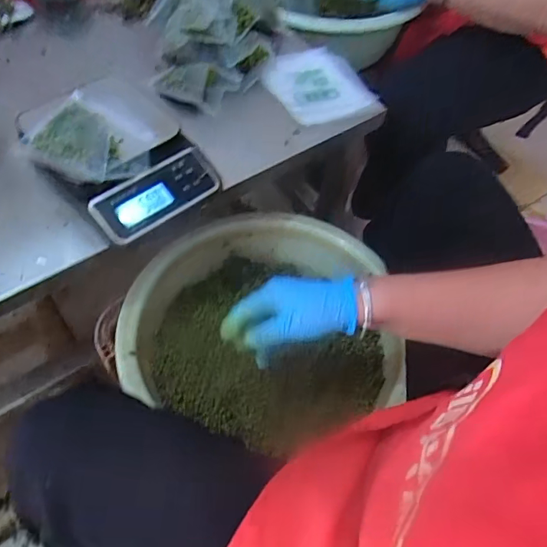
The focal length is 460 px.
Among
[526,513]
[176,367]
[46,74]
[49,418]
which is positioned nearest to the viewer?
[526,513]

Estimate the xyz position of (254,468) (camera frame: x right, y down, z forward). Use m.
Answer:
(-0.018, 0.188, 0.425)

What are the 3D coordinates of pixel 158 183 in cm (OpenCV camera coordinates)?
(-12.9, -9.9, 52.8)

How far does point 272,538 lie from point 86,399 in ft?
0.677

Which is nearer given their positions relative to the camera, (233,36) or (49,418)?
(49,418)

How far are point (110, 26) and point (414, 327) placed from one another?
661 mm

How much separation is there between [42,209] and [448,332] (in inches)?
19.30

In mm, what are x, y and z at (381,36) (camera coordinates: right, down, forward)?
(185, -403, 840)

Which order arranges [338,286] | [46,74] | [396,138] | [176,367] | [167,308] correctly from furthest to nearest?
[396,138] → [46,74] → [167,308] → [176,367] → [338,286]

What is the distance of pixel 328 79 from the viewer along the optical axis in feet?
2.274

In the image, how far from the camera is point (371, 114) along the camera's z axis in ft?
2.191

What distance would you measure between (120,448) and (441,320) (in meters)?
0.313

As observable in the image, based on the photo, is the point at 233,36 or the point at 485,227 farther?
the point at 485,227

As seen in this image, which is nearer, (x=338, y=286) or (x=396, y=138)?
(x=338, y=286)

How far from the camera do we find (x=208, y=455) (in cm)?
42.3

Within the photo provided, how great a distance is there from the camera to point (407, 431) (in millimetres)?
384

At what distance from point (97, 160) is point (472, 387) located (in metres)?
0.413

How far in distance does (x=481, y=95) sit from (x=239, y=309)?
30.11 inches

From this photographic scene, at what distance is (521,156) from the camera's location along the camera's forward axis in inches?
51.01

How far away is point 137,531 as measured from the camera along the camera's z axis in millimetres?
358

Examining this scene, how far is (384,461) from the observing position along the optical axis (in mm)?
371

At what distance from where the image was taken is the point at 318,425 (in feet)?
1.856

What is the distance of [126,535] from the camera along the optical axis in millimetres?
352
